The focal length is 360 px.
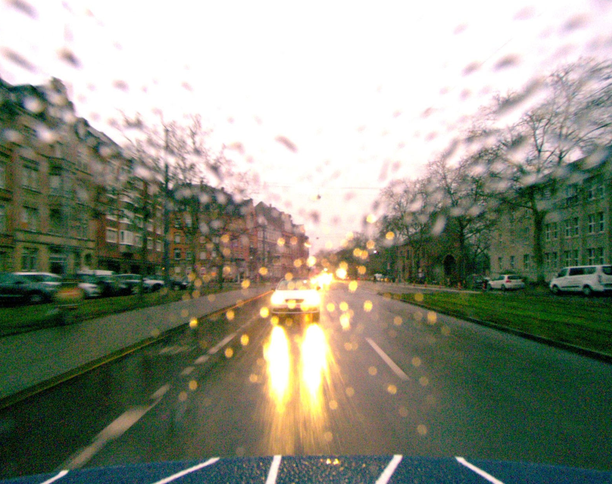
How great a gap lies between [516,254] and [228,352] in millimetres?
54201

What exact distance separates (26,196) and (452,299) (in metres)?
33.8

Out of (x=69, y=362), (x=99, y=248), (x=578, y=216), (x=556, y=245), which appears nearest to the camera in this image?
(x=69, y=362)

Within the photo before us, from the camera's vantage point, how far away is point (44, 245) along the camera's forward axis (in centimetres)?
3040

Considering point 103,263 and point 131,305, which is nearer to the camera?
point 131,305

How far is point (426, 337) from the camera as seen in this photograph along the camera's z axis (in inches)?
348

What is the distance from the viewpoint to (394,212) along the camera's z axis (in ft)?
243

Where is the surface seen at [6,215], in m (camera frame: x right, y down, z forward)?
(-24.02, -2.07, 26.89)

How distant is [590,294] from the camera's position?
2412cm

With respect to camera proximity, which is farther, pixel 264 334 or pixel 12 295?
pixel 12 295

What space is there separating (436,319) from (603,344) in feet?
16.5

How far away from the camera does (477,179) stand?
117 feet

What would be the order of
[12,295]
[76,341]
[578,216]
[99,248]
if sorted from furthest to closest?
[578,216] > [99,248] > [12,295] > [76,341]

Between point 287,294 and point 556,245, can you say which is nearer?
point 287,294

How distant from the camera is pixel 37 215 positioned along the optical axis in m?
30.1

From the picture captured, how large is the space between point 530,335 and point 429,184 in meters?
42.4

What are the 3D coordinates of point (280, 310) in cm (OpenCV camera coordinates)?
(-97, 241, 1222)

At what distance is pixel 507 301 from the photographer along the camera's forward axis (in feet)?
58.3

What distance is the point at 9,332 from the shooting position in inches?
287

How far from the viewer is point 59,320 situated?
351 inches

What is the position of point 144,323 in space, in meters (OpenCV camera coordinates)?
(-5.06, 2.55, 10.44)

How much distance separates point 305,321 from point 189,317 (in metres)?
4.12

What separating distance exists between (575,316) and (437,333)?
5.50m
